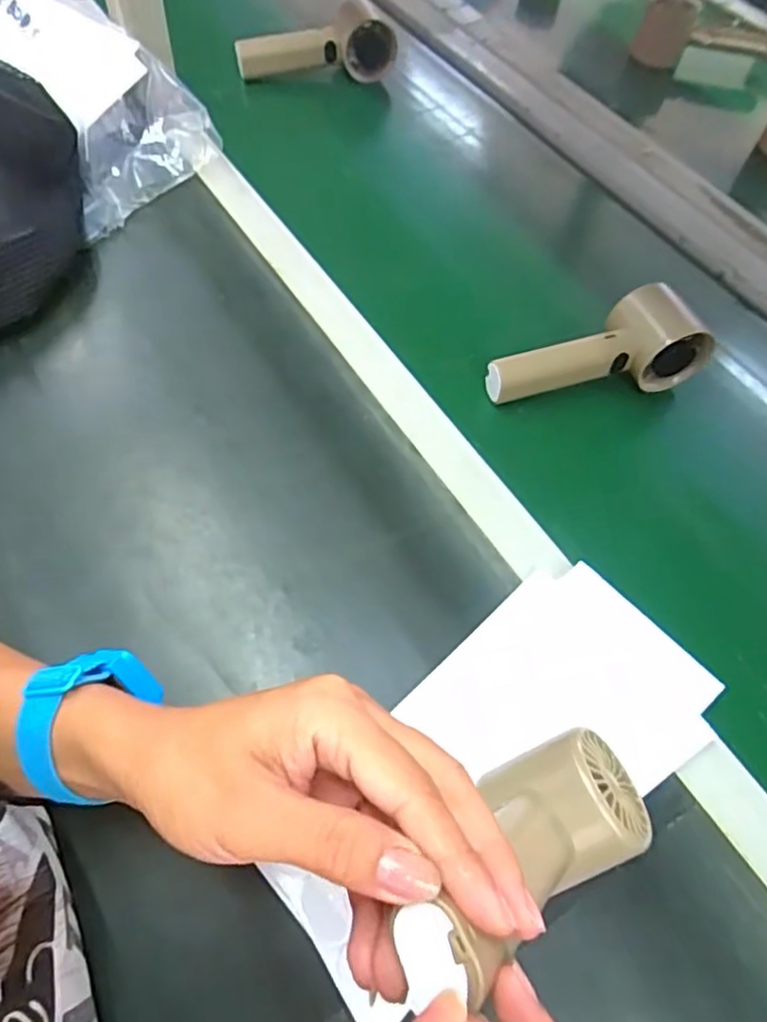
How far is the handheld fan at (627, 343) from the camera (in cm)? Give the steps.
Endpoints: (495, 405), (689, 308)
Physical size ≈ 15.8 cm
Size in the image = sqrt((689 - 495)^2 + (405 - 308)^2) = 217 px
Focal length ≈ 650 px
Depth = focal length * physical size / size in the image = 650 * 15.8 / 217 = 47.3 cm
